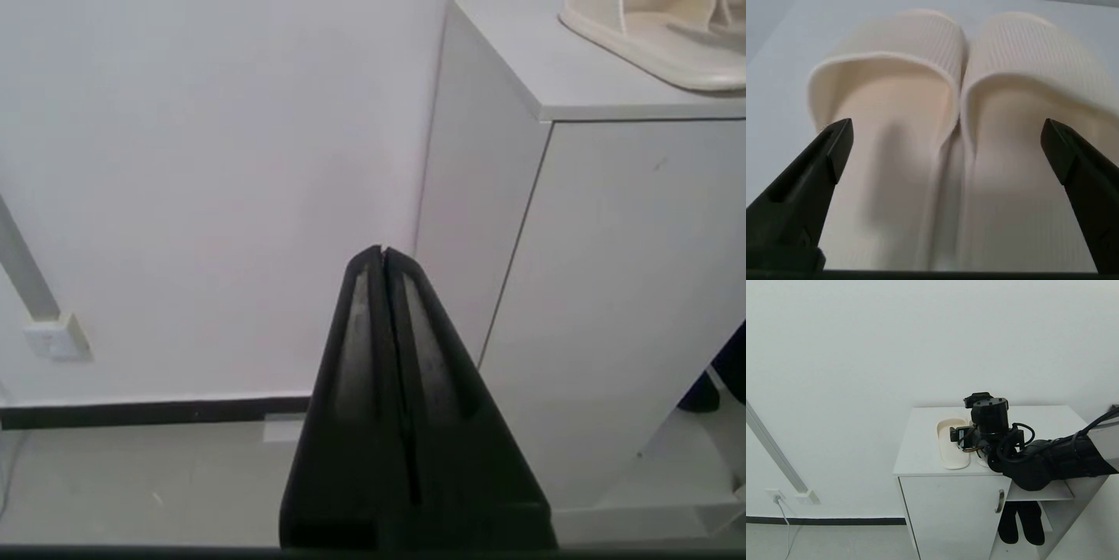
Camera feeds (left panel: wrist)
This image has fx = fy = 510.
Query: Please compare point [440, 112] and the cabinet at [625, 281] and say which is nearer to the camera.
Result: The nearer one is the cabinet at [625, 281].
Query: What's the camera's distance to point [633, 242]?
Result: Somewhere near 45.2 cm.
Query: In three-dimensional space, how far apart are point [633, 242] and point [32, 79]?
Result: Best guess: 68.8 cm.
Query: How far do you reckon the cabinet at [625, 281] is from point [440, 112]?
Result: About 29.6 cm, straight-line.
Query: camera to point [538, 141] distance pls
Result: 37.2 cm, roughly.
